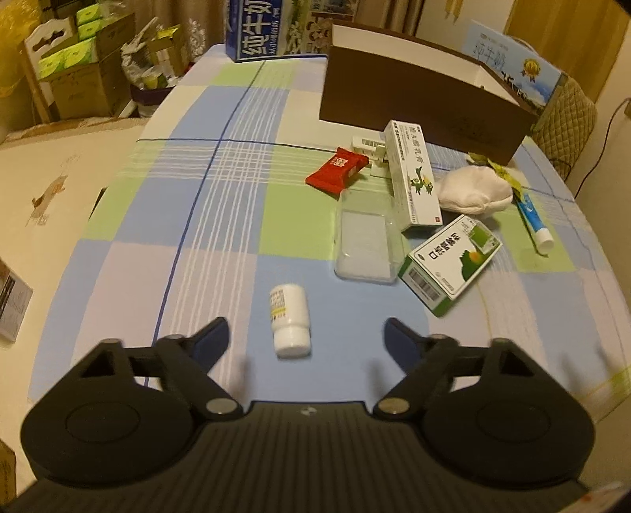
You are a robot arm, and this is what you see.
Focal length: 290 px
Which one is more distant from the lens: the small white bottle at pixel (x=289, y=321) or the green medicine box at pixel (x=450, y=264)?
The more distant is the green medicine box.
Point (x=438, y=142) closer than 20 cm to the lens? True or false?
False
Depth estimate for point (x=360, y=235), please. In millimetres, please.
Approximately 277 mm.
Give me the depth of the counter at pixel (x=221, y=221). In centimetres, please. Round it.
About 27 cm from the camera.
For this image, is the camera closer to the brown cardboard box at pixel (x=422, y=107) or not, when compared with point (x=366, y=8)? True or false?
True
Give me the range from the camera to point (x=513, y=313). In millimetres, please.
Looks like 249 mm.
